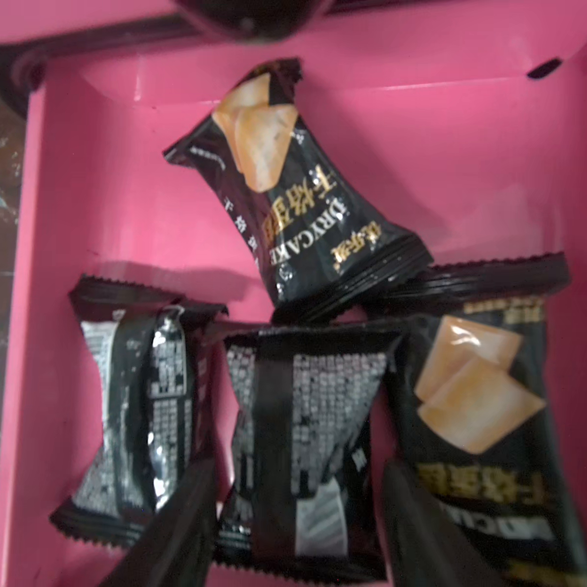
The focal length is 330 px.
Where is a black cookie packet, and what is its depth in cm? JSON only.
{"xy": [327, 249], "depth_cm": 9.3}
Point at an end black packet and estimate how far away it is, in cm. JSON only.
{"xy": [477, 447], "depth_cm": 8.7}
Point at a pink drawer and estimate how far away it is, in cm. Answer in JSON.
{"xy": [516, 166], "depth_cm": 10.7}
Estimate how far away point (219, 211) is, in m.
0.12
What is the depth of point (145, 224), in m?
0.13
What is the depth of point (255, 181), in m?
0.10
